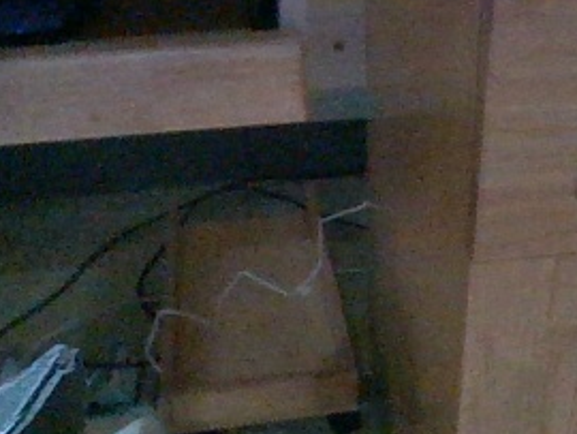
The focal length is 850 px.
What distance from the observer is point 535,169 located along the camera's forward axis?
0.511 m

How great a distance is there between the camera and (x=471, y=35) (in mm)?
487

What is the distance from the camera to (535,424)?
25.40 inches

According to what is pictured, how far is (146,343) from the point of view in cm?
128.7

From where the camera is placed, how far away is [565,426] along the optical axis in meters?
0.649

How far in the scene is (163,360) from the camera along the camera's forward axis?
3.743 feet

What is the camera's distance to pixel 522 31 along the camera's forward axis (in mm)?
456

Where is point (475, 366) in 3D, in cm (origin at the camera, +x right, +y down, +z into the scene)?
(13.5, 10.7, 60.6)

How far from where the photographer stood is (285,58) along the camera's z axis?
447 millimetres

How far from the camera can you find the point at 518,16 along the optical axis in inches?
17.76

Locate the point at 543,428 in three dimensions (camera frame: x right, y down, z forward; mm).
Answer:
(198, 164, 649)
